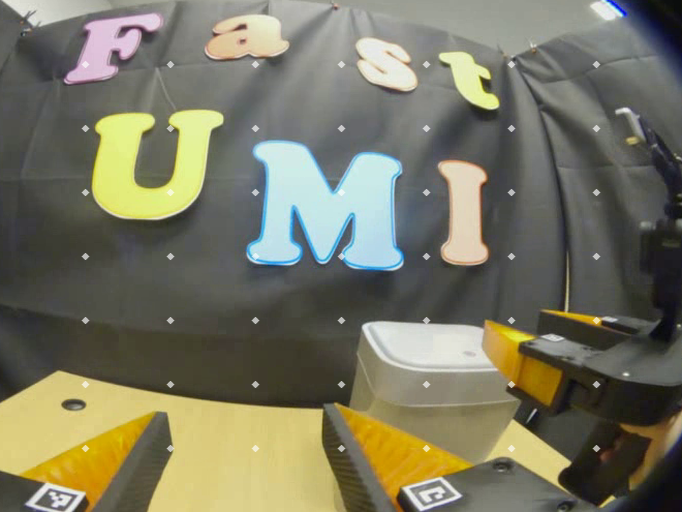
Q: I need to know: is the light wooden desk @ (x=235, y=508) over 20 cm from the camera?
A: Yep.
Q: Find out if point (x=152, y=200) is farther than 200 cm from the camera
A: Nope.
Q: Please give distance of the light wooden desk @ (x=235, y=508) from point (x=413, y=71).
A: 124.3 cm.
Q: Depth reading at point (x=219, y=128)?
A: 71.8 cm.
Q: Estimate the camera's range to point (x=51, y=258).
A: 59.2 cm.
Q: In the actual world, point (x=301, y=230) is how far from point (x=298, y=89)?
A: 43.9 cm.
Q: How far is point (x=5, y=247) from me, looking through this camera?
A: 55.0 cm.
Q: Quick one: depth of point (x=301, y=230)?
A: 74.9 cm.
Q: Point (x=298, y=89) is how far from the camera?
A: 78.2 cm.
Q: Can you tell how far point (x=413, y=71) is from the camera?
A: 86.2 cm.
